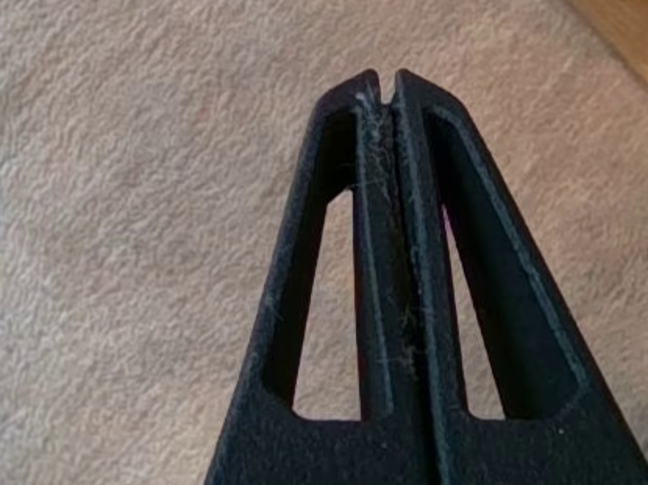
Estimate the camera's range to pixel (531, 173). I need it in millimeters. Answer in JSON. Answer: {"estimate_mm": 669}
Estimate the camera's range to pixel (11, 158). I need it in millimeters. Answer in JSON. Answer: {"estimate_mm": 657}
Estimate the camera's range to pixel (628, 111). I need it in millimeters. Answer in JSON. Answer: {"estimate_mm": 673}
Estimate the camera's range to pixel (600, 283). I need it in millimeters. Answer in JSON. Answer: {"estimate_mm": 669}
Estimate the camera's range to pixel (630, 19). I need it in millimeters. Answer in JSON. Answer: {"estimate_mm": 678}
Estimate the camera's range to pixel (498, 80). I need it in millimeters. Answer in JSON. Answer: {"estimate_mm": 668}
